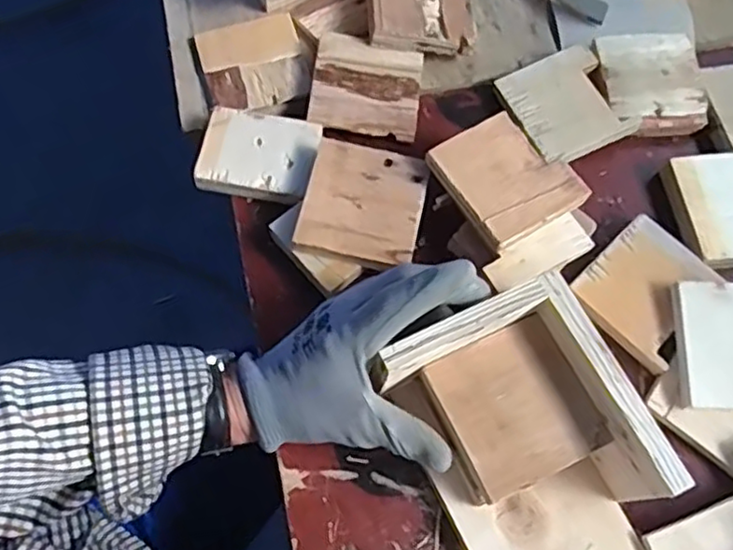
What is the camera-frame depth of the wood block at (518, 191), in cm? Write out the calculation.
Opposite edges: (472, 128), (543, 226)
Physical size across the view ≈ 9.0 cm
Apparent size = √((543 - 472)² + (226 - 128)²) = 121 px
Focal length ≈ 670 px
Depth = focal length · physical size / apparent size = 670 · 9.0 / 121 = 49.8 cm
